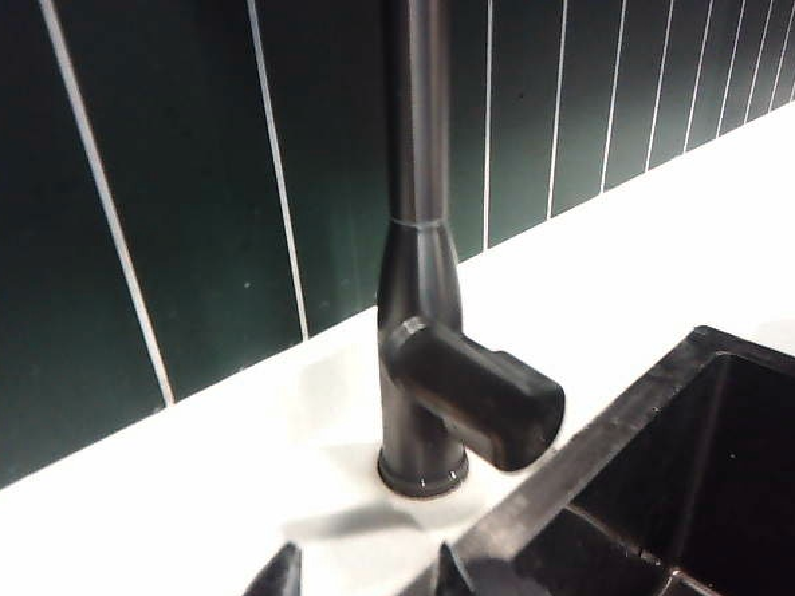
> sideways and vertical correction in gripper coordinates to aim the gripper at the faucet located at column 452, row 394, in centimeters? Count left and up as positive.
[-1.8, -6.6]
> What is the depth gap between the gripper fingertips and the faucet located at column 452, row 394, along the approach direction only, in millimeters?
138
